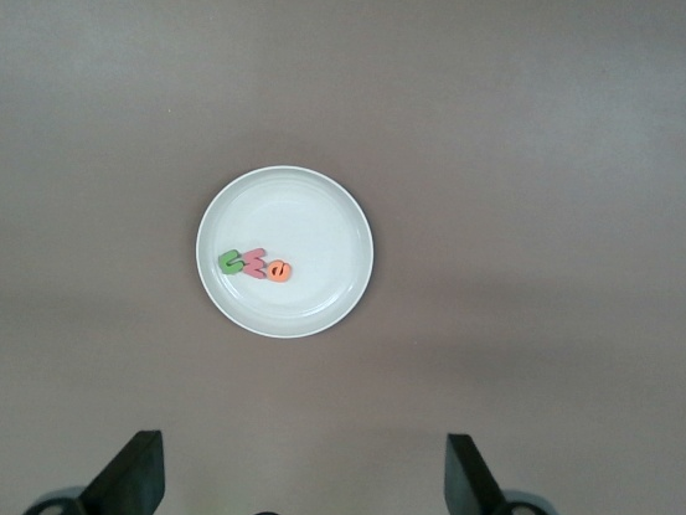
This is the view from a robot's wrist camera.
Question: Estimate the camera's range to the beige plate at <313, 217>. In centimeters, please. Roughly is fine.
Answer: That's 55 centimeters.

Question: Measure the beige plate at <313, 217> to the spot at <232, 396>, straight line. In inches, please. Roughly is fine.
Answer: approx 10 inches

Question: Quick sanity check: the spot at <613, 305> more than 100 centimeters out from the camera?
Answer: no

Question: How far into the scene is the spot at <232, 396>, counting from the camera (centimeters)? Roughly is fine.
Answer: Close to 60 centimeters.

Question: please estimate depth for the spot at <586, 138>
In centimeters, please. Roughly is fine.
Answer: Roughly 55 centimeters.

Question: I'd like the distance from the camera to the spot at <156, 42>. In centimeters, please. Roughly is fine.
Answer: Estimated at 51 centimeters.

